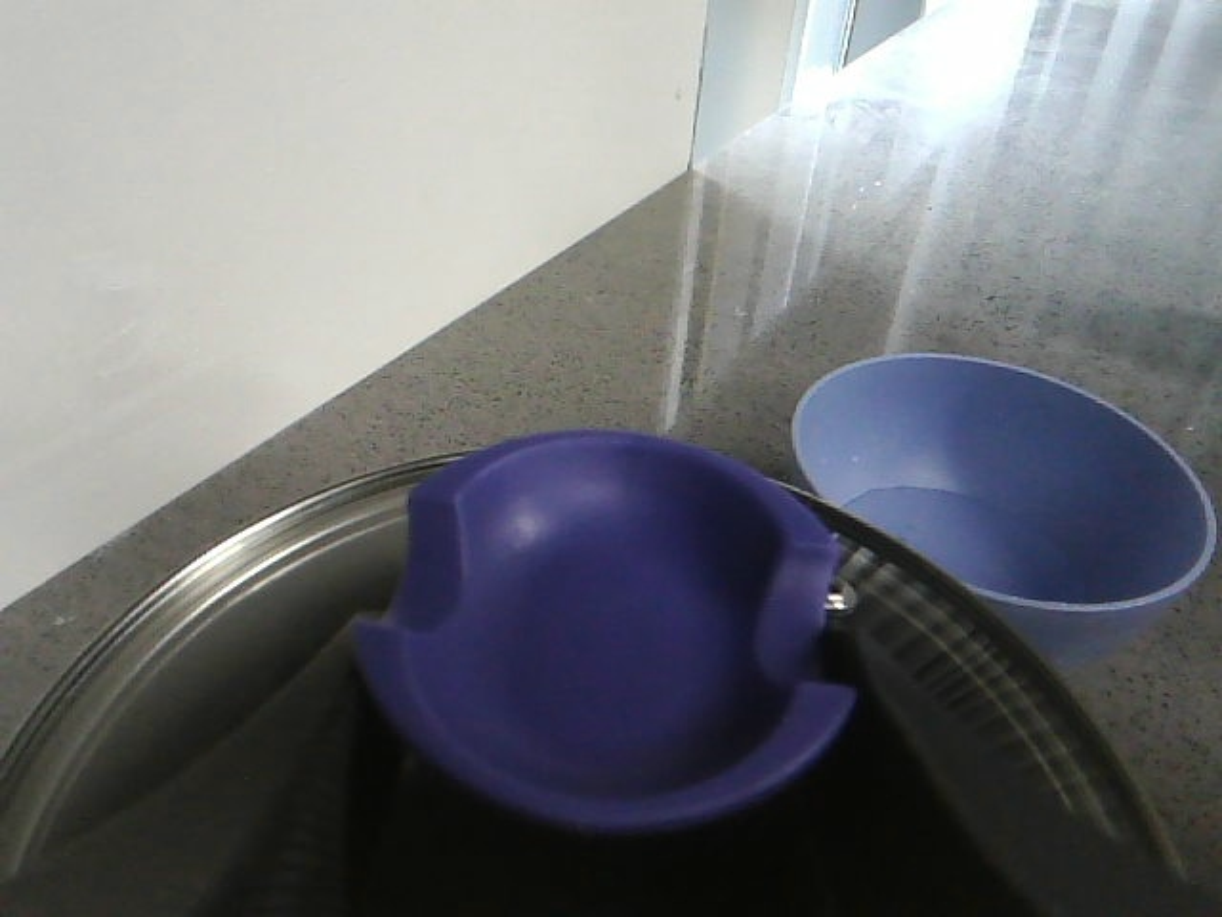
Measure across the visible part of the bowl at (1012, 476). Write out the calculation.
Physical size ~ 14.7 cm
Edge pixels: (849, 365), (1177, 599)
Size in pixels = sqrt((1177 - 849)**2 + (599 - 365)**2) = 403 px
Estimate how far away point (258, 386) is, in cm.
41.8
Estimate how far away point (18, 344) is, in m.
0.315
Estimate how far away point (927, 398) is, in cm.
40.8
